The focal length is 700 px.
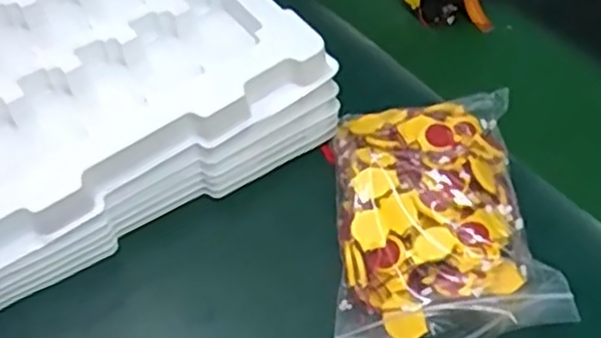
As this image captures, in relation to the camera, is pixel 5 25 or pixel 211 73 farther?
pixel 5 25

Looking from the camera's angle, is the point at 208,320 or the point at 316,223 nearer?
the point at 208,320

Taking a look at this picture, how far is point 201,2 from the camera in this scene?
17.22 inches

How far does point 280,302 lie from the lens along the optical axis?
357 mm

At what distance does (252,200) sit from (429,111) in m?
0.116

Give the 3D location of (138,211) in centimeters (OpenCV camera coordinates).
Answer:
(-9.3, 2.5, 39.6)

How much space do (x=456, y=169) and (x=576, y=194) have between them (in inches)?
3.59

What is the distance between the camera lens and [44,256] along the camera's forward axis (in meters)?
0.366

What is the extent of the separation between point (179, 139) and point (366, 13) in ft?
0.788

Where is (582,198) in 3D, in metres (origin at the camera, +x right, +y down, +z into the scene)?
(0.166, 0.017, 0.423)

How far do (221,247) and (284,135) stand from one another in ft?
0.265

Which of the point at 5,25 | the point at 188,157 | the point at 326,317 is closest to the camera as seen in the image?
the point at 326,317

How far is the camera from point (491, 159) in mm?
400

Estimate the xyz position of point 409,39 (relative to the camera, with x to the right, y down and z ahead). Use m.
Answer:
(0.085, -0.102, 0.550)

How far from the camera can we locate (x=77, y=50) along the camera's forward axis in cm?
41.5

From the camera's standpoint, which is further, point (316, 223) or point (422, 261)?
point (316, 223)

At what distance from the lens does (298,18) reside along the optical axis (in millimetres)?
404

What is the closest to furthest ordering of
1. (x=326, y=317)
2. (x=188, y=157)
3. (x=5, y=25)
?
(x=326, y=317)
(x=188, y=157)
(x=5, y=25)

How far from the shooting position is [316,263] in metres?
0.373

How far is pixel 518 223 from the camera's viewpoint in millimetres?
382

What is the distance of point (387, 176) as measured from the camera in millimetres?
382

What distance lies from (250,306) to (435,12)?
0.281m

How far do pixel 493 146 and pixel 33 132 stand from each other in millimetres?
265
